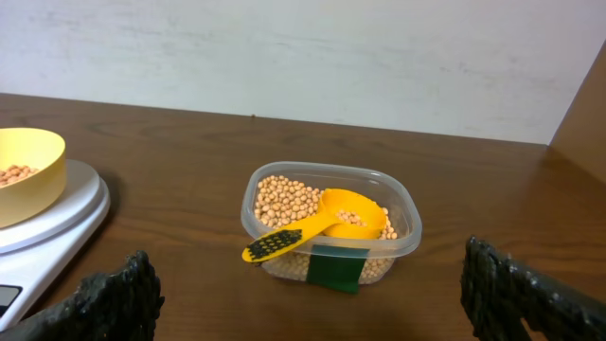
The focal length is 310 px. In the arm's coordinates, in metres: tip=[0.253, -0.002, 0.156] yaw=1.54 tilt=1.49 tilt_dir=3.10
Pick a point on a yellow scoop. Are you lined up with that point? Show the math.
Yellow scoop: at (282, 240)
Where the gripper would land if it went straight down: below the picture
Offset right in the picture ~ -0.004 m
Offset up in the picture ~ 0.105 m
Picture right, in the arm's axes = (cos(yaw), sin(yaw)) = (cos(1.54), sin(1.54)) = (0.031, 1.000)
Picture up, in the arm's axes = (-sin(yaw), cos(yaw)) = (-1.000, 0.031)
Move = offset right * picture right + offset up * picture up = -0.004 * (0.031, 1.000) + 0.105 * (-1.000, 0.031) = (-0.105, -0.001) m
New position = tip + move = (0.253, -0.002) + (-0.105, -0.001) = (0.148, -0.003) m
Distance to move = sqrt((-0.105)**2 + (-0.001)**2) = 0.105 m
Lined up (within 0.02 m)? 0.105 >= 0.02, so no
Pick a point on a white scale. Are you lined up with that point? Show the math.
White scale: at (41, 242)
Where the gripper would land if it went straight down: below the picture
Offset right in the picture ~ -0.215 m
Offset up in the picture ~ 0.134 m
Picture right, in the arm's axes = (cos(yaw), sin(yaw)) = (cos(1.54), sin(1.54)) = (0.031, 1.000)
Picture up, in the arm's axes = (-sin(yaw), cos(yaw)) = (-1.000, 0.031)
Move = offset right * picture right + offset up * picture up = -0.215 * (0.031, 1.000) + 0.134 * (-1.000, 0.031) = (-0.141, -0.211) m
New position = tip + move = (0.253, -0.002) + (-0.141, -0.211) = (0.112, -0.213) m
Distance to move = sqrt((-0.141)**2 + (-0.211)**2) = 0.254 m
Lined up (within 0.02 m)? 0.254 >= 0.02, so no
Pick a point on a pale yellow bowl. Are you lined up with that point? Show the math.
Pale yellow bowl: at (32, 147)
Where the gripper would land if it went straight down: below the picture
Offset right in the picture ~ -0.267 m
Offset up in the picture ~ 0.214 m
Picture right, in the arm's axes = (cos(yaw), sin(yaw)) = (cos(1.54), sin(1.54)) = (0.031, 1.000)
Picture up, in the arm's axes = (-sin(yaw), cos(yaw)) = (-1.000, 0.031)
Move = offset right * picture right + offset up * picture up = -0.267 * (0.031, 1.000) + 0.214 * (-1.000, 0.031) = (-0.222, -0.260) m
New position = tip + move = (0.253, -0.002) + (-0.222, -0.260) = (0.031, -0.262) m
Distance to move = sqrt((-0.222)**2 + (-0.260)**2) = 0.342 m
Lined up (within 0.02 m)? 0.342 >= 0.02, so no
